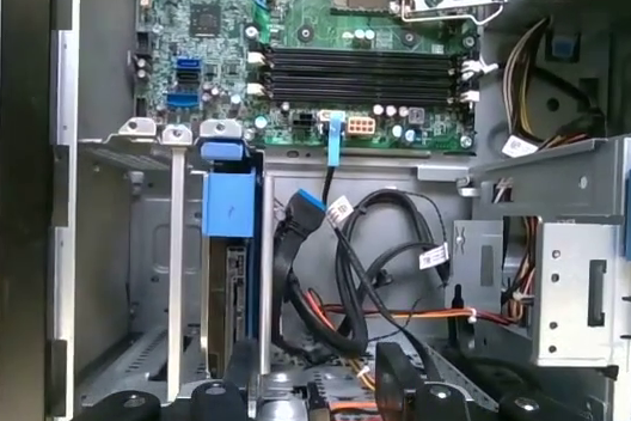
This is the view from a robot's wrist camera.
### Can I get the width of the small square chip at x=204, y=14? Reply in plain English.
About 0.021 meters, judging by the image.

